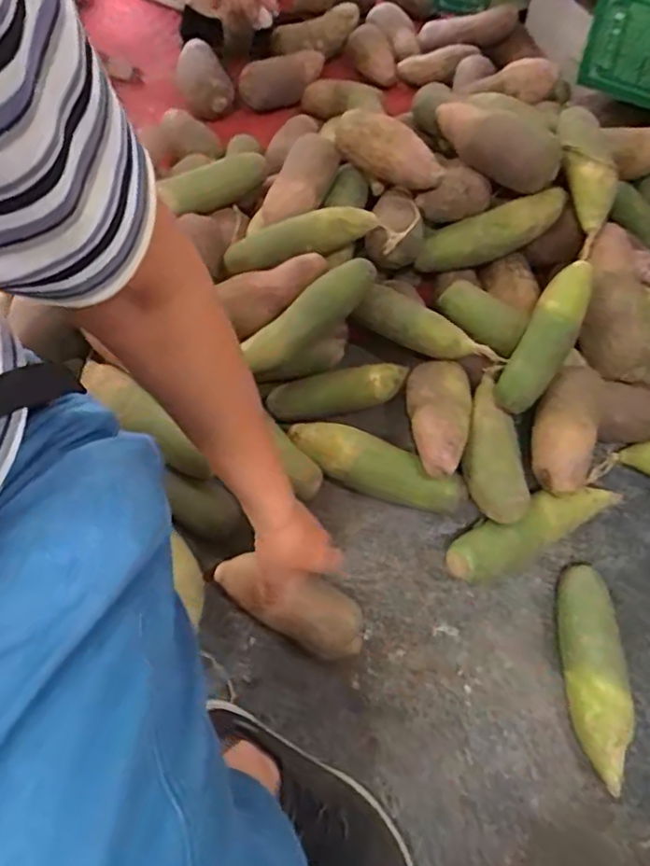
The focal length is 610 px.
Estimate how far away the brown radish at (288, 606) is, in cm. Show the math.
Edges: (219, 564), (359, 652)
Physical span ≈ 16.5 cm
Span in pixels = √((359 − 219)² + (652 − 564)²) = 165 px
Distance = focal length × physical span / span in pixels = 610 × 16.5 / 165 = 61.0 cm
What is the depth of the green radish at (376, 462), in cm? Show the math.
Edges: (290, 428), (459, 508)
Physical span ≈ 21.5 cm
Span in pixels = √((459 − 290)² + (508 − 428)²) = 187 px
Distance = focal length × physical span / span in pixels = 610 × 21.5 / 187 = 70.1 cm
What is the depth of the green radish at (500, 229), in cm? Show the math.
Edges: (414, 266), (564, 205)
Physical span ≈ 21.2 cm
Span in pixels = √((564 − 414)² + (266 − 205)²) = 162 px
Distance = focal length × physical span / span in pixels = 610 × 21.2 / 162 = 79.8 cm
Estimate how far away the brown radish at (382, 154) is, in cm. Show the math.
Edges: (341, 115), (436, 186)
Physical span ≈ 15.0 cm
Span in pixels = √((436 − 341)² + (186 − 115)²) = 119 px
Distance = focal length × physical span / span in pixels = 610 × 15.0 / 119 = 76.9 cm
